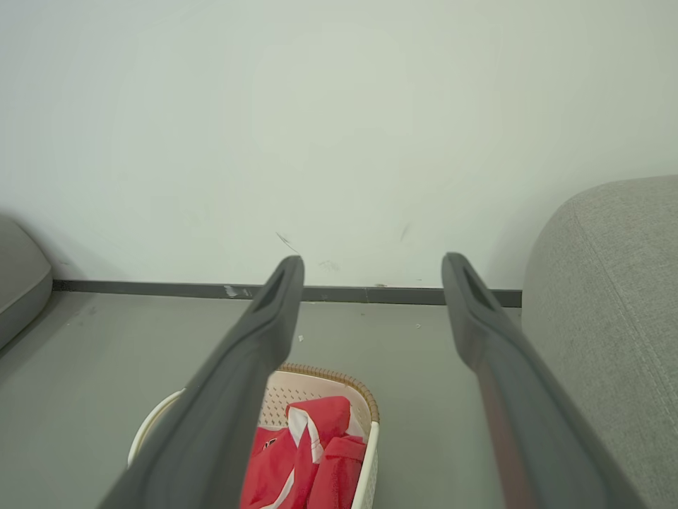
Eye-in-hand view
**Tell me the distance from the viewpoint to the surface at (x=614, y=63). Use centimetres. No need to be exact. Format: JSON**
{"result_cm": 41}

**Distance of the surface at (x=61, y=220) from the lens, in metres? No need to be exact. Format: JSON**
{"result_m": 0.92}

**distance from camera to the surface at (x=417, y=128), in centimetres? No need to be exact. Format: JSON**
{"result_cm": 53}

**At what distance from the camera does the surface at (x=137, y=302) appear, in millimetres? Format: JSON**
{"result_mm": 982}

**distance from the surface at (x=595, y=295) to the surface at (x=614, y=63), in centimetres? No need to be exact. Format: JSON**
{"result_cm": 32}

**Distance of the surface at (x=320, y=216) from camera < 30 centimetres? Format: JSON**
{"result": false}

